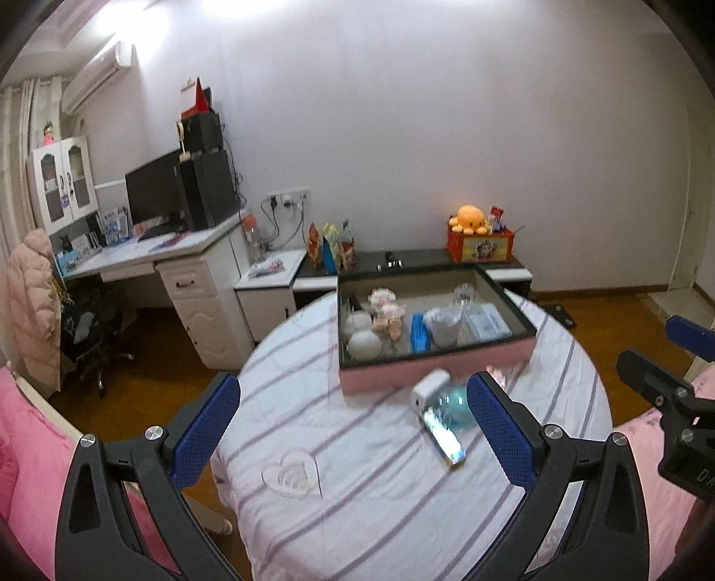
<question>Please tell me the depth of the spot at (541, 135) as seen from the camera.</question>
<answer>The spot at (541, 135) sits about 106.4 cm away.</answer>
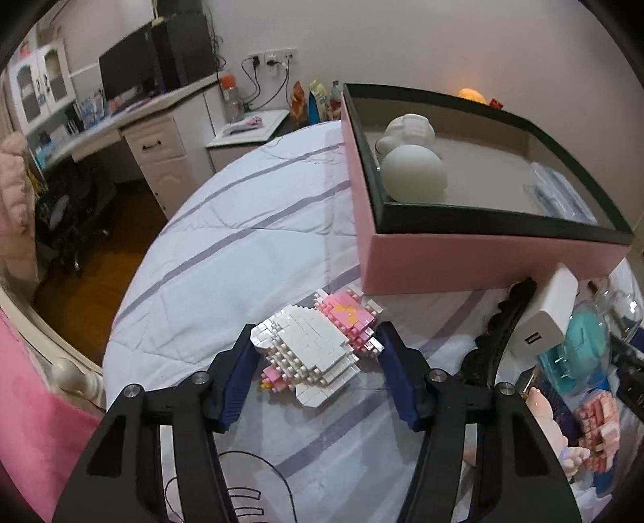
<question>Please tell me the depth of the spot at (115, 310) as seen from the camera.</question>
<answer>The spot at (115, 310) sits about 93.7 cm away.</answer>
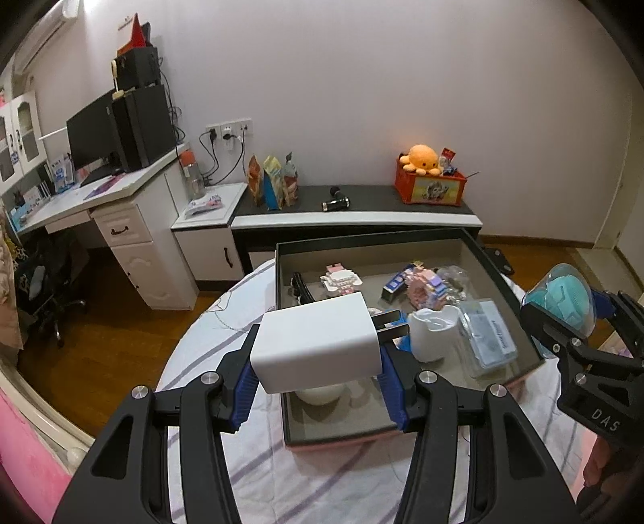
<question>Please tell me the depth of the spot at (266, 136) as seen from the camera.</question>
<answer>The spot at (266, 136) sits about 108.2 cm away.</answer>
